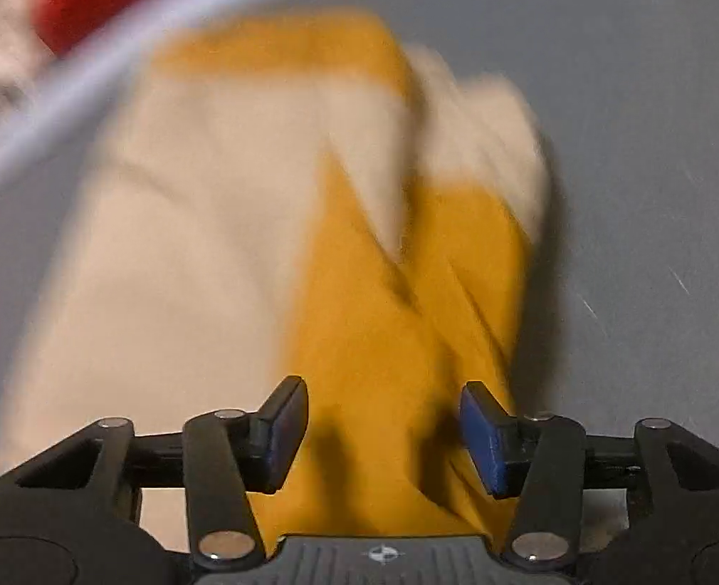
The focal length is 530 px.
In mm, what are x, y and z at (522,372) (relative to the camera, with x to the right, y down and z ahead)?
(80, 40, 251)

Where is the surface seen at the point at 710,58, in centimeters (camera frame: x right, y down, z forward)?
(26.2, -17.3, 30.6)

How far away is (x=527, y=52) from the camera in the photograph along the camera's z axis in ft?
1.29

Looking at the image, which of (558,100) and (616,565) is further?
(558,100)

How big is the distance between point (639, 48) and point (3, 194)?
99.1cm

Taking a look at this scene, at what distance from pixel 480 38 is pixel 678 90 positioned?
194 millimetres

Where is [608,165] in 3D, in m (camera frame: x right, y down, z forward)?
(0.152, -0.077, 0.294)

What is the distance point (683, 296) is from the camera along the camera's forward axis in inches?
9.22

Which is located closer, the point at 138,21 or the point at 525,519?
the point at 525,519

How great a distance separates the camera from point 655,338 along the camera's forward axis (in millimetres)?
231

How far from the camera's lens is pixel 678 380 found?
0.21 meters

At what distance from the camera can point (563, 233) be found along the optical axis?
28.3 centimetres

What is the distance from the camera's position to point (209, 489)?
2.85 inches

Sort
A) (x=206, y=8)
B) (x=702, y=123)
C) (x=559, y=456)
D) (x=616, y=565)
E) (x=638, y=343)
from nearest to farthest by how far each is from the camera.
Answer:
(x=616, y=565)
(x=559, y=456)
(x=638, y=343)
(x=702, y=123)
(x=206, y=8)

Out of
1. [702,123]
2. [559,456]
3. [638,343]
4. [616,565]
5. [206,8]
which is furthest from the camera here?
[206,8]

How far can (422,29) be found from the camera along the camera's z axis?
484 mm

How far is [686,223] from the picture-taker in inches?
9.94

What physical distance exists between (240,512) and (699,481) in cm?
7.3

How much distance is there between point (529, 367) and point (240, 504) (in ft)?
0.69

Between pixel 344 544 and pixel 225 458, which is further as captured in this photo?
pixel 225 458

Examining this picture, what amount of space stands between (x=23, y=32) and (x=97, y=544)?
1.23 m

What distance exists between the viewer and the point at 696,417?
0.20m
